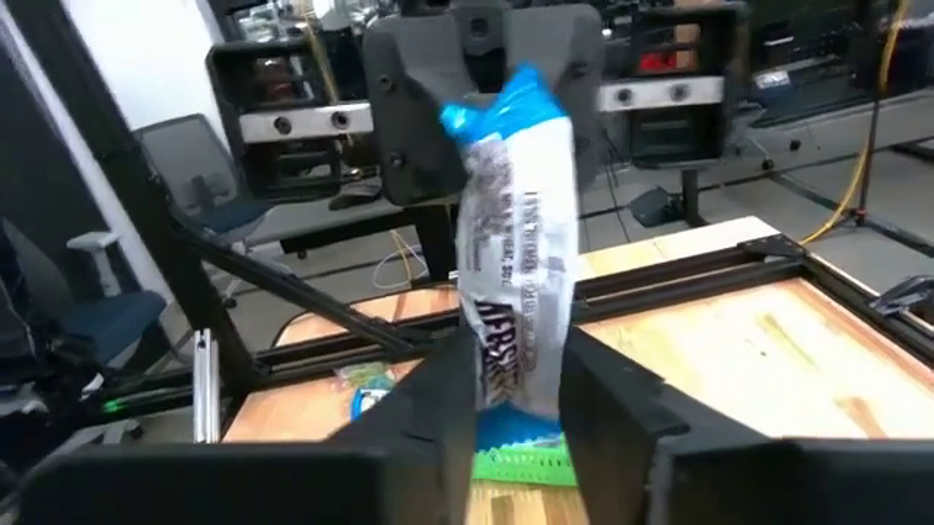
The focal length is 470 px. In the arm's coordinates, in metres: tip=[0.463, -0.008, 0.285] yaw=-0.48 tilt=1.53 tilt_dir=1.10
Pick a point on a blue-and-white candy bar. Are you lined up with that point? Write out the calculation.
Blue-and-white candy bar: at (510, 277)
Where the gripper would land if lowered vertically: (521, 342)
Gap right in the image ≈ 0.001 m
Gap up in the image ≈ -0.005 m, ignoring height (the point only appears above the landing spot because of the viewpoint)
Image right, in the arm's axes = (cos(yaw), sin(yaw)) = (cos(-0.48), sin(-0.48)) = (0.887, -0.462)
Image up, in the arm's axes = (-sin(yaw), cos(yaw)) = (0.462, 0.887)
Move = gap right × image right + gap up × image up = 0.001 × (0.887, -0.462) + (-0.005) × (0.462, 0.887) = (-0.001, -0.005) m
Target = tip + move = (0.463, -0.008) + (-0.001, -0.005) = (0.462, -0.013) m
Length of the move = √((-0.001)² + (-0.005)²) = 0.005 m
Lined up (within 0.02 m)? 0.005 < 0.02, so yes
